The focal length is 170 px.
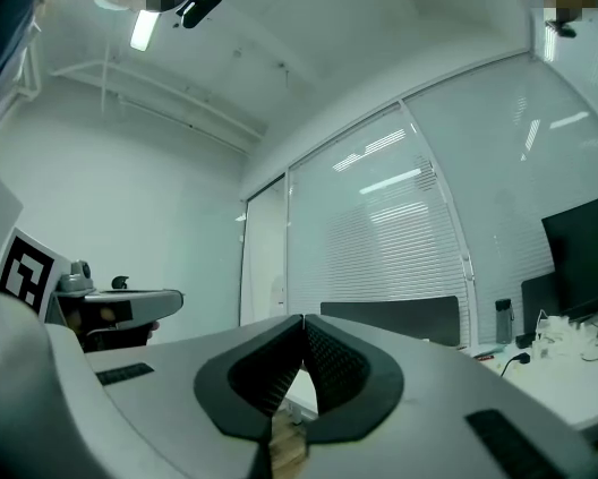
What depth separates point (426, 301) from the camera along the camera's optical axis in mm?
663

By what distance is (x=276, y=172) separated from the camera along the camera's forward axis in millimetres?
1870

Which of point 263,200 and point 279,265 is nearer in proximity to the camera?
point 279,265

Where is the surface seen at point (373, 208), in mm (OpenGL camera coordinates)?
(472, 193, -1018)

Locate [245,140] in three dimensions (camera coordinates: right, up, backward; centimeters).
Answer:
(-91.2, 162.8, -252.9)

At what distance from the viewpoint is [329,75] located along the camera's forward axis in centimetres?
161.2

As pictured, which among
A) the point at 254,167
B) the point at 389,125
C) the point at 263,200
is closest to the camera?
the point at 389,125

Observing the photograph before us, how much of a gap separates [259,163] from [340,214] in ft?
5.341

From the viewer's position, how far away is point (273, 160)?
2.001m

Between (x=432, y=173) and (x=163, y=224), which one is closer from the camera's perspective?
(x=432, y=173)

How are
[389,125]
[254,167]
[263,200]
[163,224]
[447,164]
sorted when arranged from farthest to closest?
[254,167] > [263,200] > [163,224] > [389,125] > [447,164]

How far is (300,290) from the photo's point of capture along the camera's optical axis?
1.311 meters

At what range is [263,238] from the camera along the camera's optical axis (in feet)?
6.439

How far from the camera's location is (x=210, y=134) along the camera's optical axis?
84.95 inches

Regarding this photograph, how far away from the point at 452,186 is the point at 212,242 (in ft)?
7.461

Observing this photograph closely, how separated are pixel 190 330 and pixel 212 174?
1941 millimetres

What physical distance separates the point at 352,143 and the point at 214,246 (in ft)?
6.085

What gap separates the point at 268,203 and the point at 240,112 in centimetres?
155.8

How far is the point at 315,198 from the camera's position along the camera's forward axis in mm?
1411

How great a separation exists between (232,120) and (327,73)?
1.452 metres

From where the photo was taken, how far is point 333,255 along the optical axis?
1.165m

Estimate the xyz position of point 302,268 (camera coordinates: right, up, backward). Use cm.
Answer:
(3.0, -23.4, -134.2)
